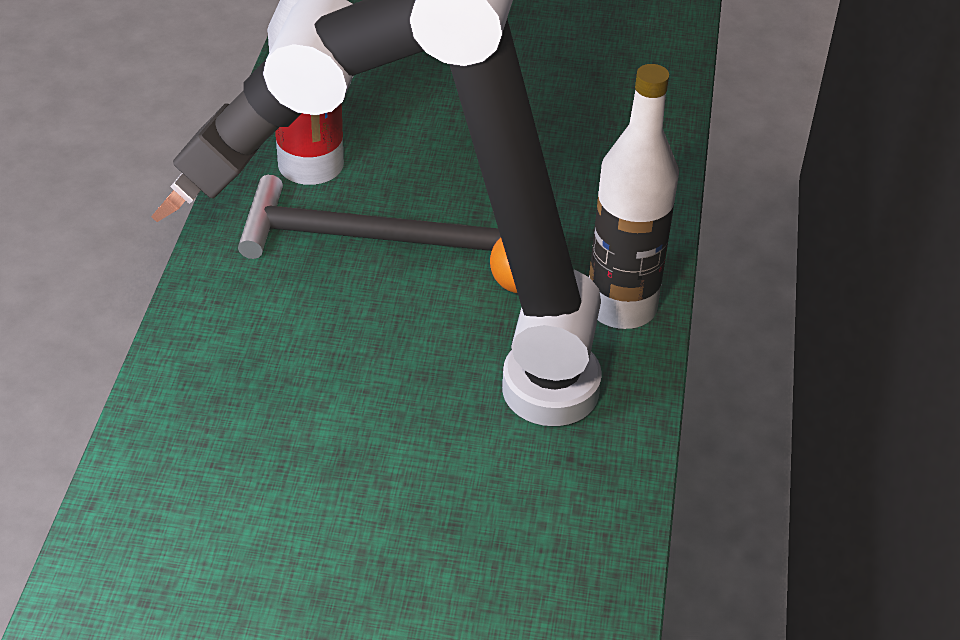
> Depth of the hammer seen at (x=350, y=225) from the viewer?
Judging by eye, the hammer seen at (x=350, y=225) is 1.72 m from the camera.
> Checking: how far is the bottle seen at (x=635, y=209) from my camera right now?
Relative to the camera, the bottle seen at (x=635, y=209) sits at a depth of 1.53 m.
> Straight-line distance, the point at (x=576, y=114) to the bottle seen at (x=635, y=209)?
The point at (x=576, y=114) and the bottle seen at (x=635, y=209) sit about 0.40 m from each other.
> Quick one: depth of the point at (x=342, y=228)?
The depth of the point at (x=342, y=228) is 1.72 m.
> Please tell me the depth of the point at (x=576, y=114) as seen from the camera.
From the lens, the point at (x=576, y=114) is about 1.90 m away.
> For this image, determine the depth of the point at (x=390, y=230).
The distance from the camera to the point at (x=390, y=230) is 1.72 m.
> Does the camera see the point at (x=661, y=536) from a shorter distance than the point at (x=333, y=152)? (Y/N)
Y
